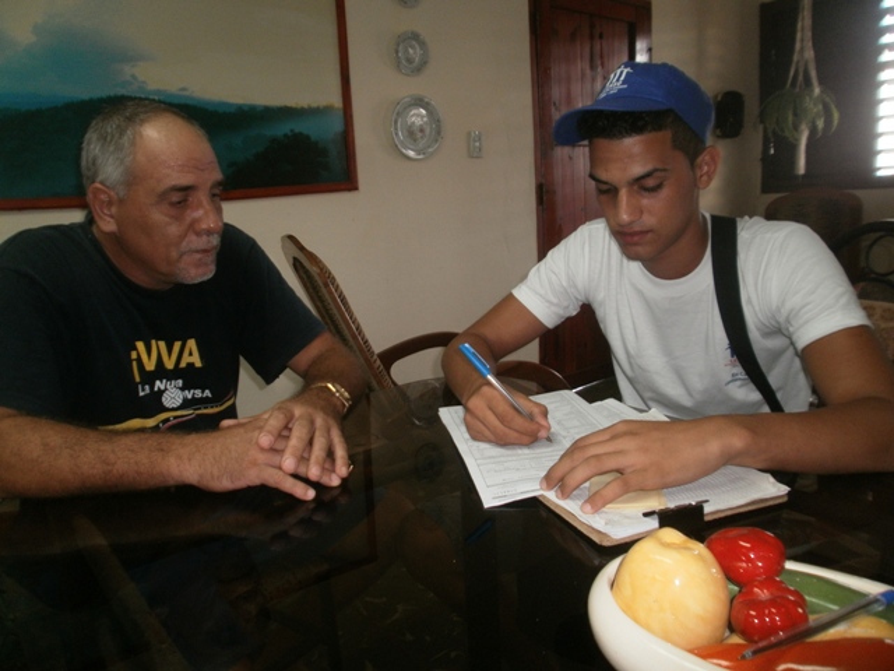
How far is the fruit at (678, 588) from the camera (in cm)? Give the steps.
Endpoints: (616, 571), (727, 628)
Actual size ≈ 8.0 cm
Size in the image = sqrt((727 - 616)^2 + (628 - 571)^2) = 125 px
Focal length ≈ 670 px
Depth = focal length * actual size / size in the image = 670 * 8.0 / 125 = 42.9 cm
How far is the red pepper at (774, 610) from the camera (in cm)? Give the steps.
Endpoints: (730, 613), (808, 613)
Actual size ≈ 4.8 cm
Size in the image = 808 - 730 = 78 px
Depth = focal length * actual size / size in the image = 670 * 4.8 / 78 = 41.2 cm
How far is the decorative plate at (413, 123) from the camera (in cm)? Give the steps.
Endpoints: (416, 94), (416, 160)
Actual size ≈ 26.5 cm
Size in the image = 160 - 94 = 66 px
Depth = focal length * actual size / size in the image = 670 * 26.5 / 66 = 269.0 cm
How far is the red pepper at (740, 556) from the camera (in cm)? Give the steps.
Endpoints: (705, 546), (784, 546)
Actual size ≈ 5.2 cm
Size in the image = 784 - 705 = 79 px
Depth = focal length * actual size / size in the image = 670 * 5.2 / 79 = 44.1 cm
